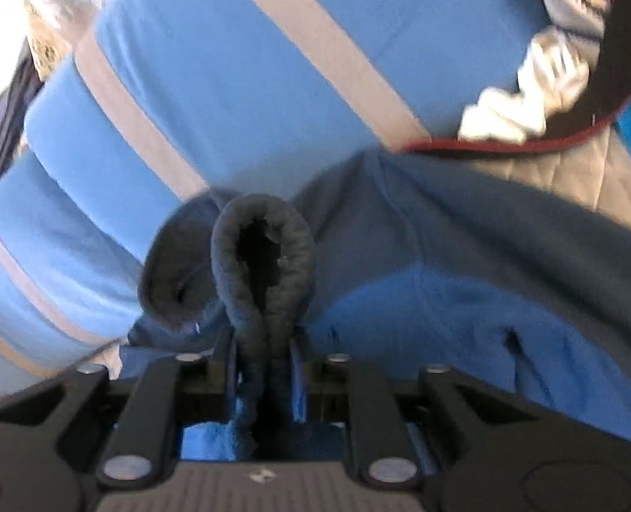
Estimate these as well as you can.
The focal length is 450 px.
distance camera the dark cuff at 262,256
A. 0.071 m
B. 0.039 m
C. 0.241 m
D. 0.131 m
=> D
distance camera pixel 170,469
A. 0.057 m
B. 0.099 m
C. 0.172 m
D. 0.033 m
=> A
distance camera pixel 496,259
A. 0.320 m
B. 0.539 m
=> A
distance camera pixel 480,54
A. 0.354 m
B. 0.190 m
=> A
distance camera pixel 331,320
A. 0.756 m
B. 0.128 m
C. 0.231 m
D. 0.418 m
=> D
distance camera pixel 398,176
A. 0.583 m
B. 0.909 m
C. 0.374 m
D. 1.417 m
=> C
